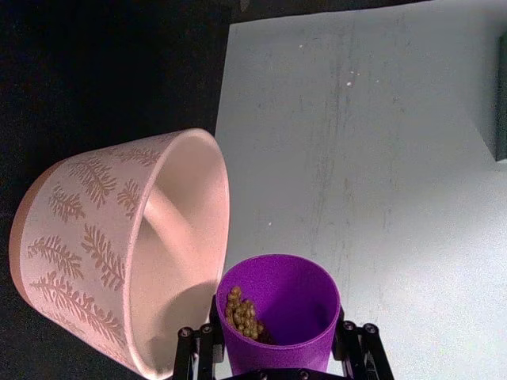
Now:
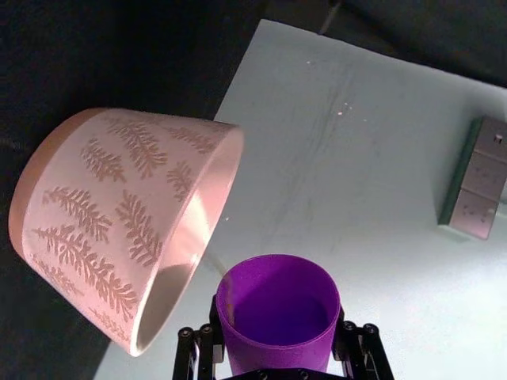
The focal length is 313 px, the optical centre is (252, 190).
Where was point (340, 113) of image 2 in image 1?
[349, 83]
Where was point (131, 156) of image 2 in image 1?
[87, 190]
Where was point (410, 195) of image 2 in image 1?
[453, 140]
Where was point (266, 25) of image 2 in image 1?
[248, 27]
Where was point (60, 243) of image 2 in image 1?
[51, 290]
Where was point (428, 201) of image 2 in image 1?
[475, 140]
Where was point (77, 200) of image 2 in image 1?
[52, 246]
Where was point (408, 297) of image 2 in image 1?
[488, 249]
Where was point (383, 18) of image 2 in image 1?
out of view
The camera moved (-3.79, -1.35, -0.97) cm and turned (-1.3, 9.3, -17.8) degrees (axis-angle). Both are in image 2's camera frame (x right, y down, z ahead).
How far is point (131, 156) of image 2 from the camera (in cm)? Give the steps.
Match in image 1: (87, 190)
Lens distortion: small
Corrected for the turn = (87, 190) rotated by (1.3, -9.3, 17.8) degrees = (26, 118)
Disparity in x = 26 - 131 = -105 px
Pixels from centre = 26 - 252 = -226 px
Depth = (focal length · move right - pixels from centre · move ahead) / disparity = (313 · (-3.79) - (-226) · (-0.97)) / (-105) = (-1186.27 - 219.22) / (-105) = -1405.49 / (-105) = 13.4 cm
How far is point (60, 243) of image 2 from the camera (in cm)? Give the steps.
Match in image 1: (51, 290)
Lens distortion: small
Corrected for the turn = (51, 290) rotated by (1.3, -9.3, 17.8) degrees = (-52, 212)
Disparity in x = -52 - 60 = -112 px
Pixels from centre = -52 - 252 = -304 px
Depth = (focal length · move right - pixels from centre · move ahead) / disparity = (313 · (-3.79) - (-304) · (-0.97)) / (-112) = (-1186.27 - 294.88) / (-112) = -1481.15 / (-112) = 13.2 cm
